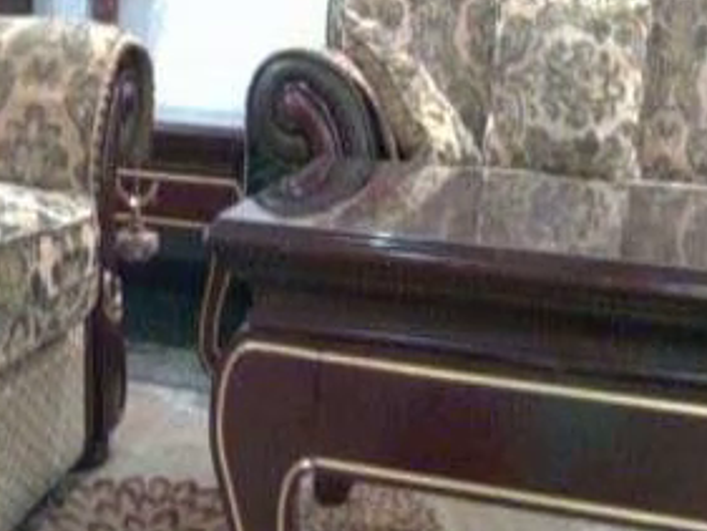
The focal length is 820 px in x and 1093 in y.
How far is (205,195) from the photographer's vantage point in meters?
2.128

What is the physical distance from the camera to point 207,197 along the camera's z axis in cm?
212.5

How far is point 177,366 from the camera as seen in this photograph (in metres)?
2.220

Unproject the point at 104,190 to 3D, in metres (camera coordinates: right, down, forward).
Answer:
(-0.474, -0.110, 1.518)

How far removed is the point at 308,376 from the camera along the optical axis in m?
0.897

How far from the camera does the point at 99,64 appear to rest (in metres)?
1.530

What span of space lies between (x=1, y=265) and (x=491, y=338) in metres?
0.662

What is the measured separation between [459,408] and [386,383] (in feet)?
0.257

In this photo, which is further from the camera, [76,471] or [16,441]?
[76,471]

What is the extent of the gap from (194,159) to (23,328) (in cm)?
101.7

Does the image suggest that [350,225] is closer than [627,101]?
Yes

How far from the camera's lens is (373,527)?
156.3cm

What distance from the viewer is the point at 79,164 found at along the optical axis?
58.07 inches

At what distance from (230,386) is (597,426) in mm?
385

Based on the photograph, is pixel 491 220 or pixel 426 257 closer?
pixel 426 257

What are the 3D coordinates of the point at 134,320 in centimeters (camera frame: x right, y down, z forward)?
(-61.2, 11.1, 221.9)

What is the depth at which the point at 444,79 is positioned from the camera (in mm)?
2551

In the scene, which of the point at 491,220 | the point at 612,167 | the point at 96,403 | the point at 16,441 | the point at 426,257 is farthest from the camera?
the point at 612,167

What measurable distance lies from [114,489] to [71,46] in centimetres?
64.6

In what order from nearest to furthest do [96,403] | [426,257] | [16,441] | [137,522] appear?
[426,257] < [16,441] < [137,522] < [96,403]

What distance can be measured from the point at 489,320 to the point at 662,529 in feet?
0.778

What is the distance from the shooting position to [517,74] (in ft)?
7.902

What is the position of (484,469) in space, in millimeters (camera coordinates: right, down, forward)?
(136, 163, 889)
